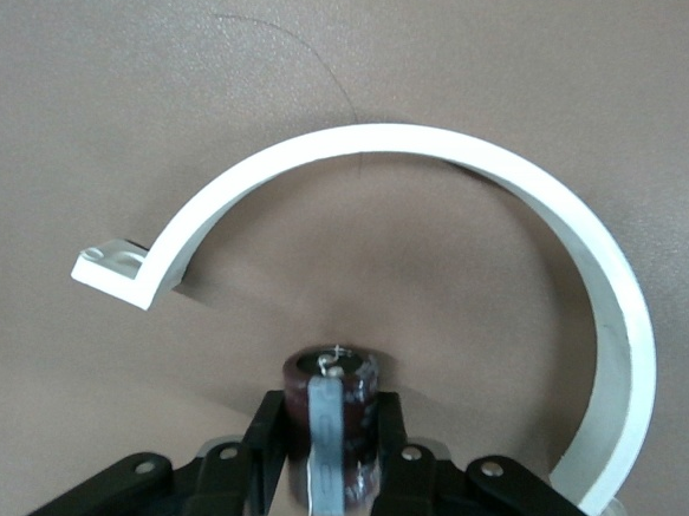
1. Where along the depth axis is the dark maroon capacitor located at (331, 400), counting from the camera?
approx. 5.2 inches
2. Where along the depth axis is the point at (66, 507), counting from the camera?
approx. 3.8 inches
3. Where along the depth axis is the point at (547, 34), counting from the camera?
approx. 5.2 inches
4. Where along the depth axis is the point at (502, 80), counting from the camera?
approx. 5.4 inches
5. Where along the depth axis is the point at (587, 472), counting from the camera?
approx. 5.7 inches
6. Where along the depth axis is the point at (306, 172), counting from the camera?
approx. 5.8 inches
